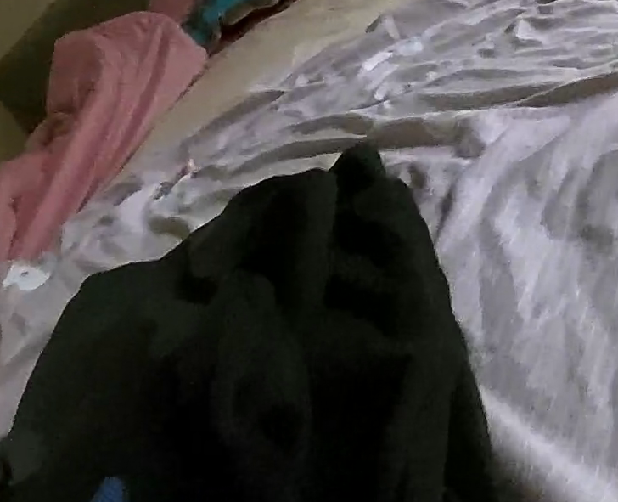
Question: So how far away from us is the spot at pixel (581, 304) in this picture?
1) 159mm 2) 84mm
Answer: 1)

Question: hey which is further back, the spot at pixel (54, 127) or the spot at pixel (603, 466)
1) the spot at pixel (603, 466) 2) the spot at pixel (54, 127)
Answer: 2)

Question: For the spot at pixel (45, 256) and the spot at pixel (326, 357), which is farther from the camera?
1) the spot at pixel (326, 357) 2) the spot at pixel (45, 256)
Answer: 2)

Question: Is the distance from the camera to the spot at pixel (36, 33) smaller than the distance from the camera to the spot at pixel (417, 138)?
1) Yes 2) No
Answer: 2)

